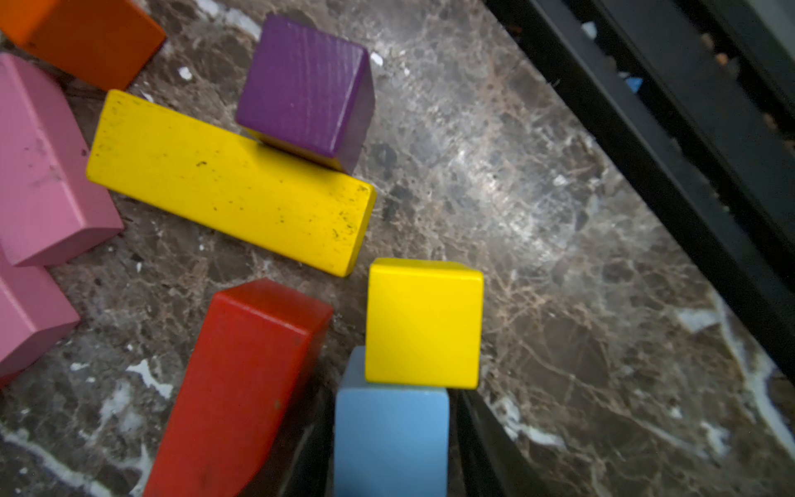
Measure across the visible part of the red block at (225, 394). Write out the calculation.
Real size ≈ 2.9 cm
Edge pixels: (183, 379), (283, 416)
Size in the image = √((283 - 183)² + (416 - 379)²) = 107 px
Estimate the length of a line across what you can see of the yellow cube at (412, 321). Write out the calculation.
Real size ≈ 3.0 cm
Edge pixels: (366, 319), (481, 326)
Size in the image = √((481 - 366)² + (326 - 319)²) = 115 px
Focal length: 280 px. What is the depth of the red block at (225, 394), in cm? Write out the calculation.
Distance = focal length × real size / size in the image = 280 × 2.9 / 107 = 7.6 cm
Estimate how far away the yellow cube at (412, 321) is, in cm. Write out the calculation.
Distance = focal length × real size / size in the image = 280 × 3.0 / 115 = 7.3 cm
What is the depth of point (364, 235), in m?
0.100
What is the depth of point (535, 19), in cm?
10.2
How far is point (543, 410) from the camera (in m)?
0.103
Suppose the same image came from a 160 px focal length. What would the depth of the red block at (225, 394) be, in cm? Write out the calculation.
Distance = focal length × real size / size in the image = 160 × 2.9 / 107 = 4.3 cm
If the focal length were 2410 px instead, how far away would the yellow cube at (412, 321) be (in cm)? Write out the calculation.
Distance = focal length × real size / size in the image = 2410 × 3.0 / 115 = 62.9 cm
